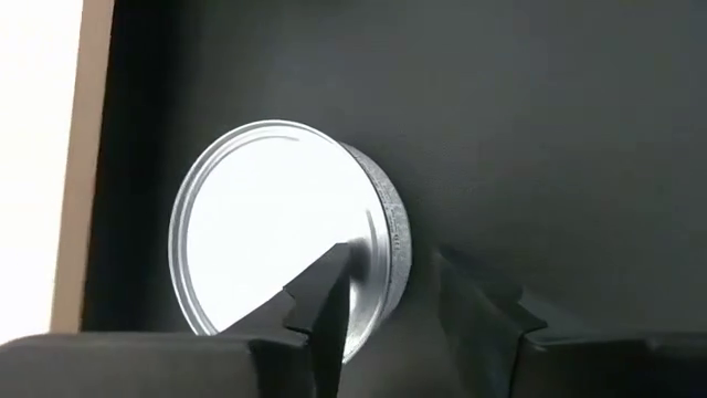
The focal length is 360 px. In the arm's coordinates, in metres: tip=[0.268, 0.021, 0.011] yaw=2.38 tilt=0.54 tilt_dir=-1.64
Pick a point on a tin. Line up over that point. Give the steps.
Tin: at (281, 226)
Spot straight below the gripper: (389, 264)
Error right in the picture ≈ -0.036 m
Error up in the picture ≈ 0.012 m
Picture right, in the arm's axes = (cos(yaw), sin(yaw)) = (cos(2.38), sin(2.38)) = (-0.724, 0.690)
Picture up, in the arm's axes = (-sin(yaw), cos(yaw)) = (-0.690, -0.724)
Move = error right × picture right + error up × picture up = -0.036 × (-0.724, 0.690) + 0.012 × (-0.690, -0.724) = (0.018, -0.034) m
Target = tip + move = (0.268, 0.021) + (0.018, -0.034) = (0.286, -0.013) m
Distance to move = √(0.018² + (-0.034)²) = 0.038 m
Lined up before the move (within 0.02 m)? 0.038 ≥ 0.02, so no
